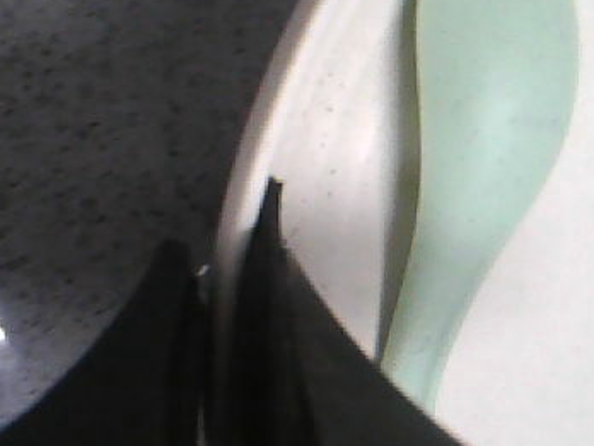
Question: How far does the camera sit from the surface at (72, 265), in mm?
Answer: 193mm.

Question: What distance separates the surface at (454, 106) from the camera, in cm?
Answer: 17.0cm.

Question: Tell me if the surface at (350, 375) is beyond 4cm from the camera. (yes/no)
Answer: Yes.

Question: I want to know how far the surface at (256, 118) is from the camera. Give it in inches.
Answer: 4.6in.

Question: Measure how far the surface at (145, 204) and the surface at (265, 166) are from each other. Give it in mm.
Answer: 88mm.

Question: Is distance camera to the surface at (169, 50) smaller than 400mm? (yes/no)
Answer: Yes.

